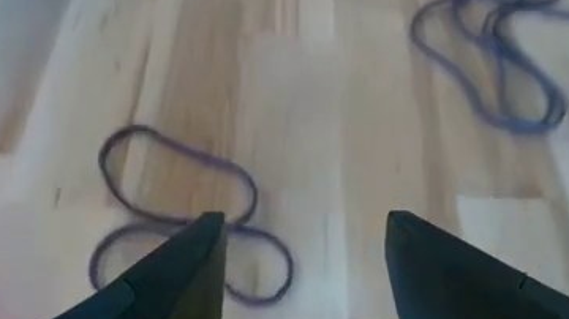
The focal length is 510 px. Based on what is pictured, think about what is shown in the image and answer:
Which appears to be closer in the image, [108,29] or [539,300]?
[539,300]

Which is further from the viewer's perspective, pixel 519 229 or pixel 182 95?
pixel 182 95

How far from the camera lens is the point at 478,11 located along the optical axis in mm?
258

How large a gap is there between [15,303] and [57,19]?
14.3 cm

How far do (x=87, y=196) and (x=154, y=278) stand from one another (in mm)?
139

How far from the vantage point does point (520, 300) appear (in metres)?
0.069

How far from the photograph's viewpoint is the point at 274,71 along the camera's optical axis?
0.235 metres

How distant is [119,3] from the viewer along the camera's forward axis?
256mm

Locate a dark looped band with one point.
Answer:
(179, 210)

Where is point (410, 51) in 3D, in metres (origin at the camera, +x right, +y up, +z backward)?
(0.059, 0.051, -0.243)

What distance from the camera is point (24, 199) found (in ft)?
0.645

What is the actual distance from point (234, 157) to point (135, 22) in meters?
0.094

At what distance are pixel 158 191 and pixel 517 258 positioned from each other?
0.137 metres

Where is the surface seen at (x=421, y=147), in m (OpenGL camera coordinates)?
(0.056, 0.005, -0.215)

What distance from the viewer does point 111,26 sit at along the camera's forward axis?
248 mm

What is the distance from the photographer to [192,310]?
0.242ft

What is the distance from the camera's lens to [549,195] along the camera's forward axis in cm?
20.4

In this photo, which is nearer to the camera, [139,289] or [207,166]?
[139,289]
